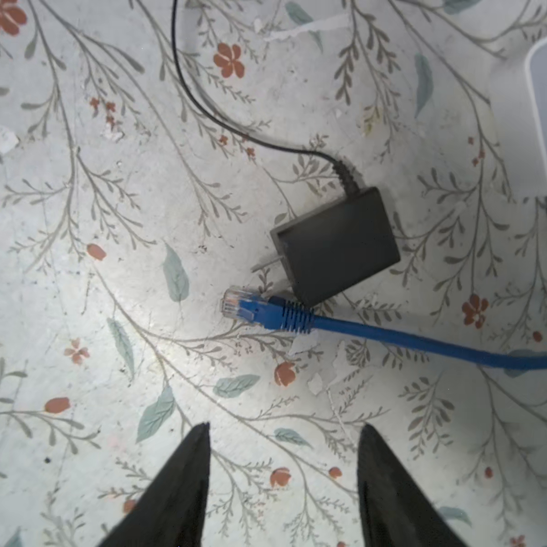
Question: If I tell someone standing where the camera is to look left of the black power adapter @ (336,246) to find the plug @ (240,307), is that correct advice?
Answer: yes

Question: To slide the black power adapter @ (336,246) until it touches the plug @ (240,307), which way, right or left, must the black power adapter @ (336,246) be pushed as seen in the image?
Answer: left

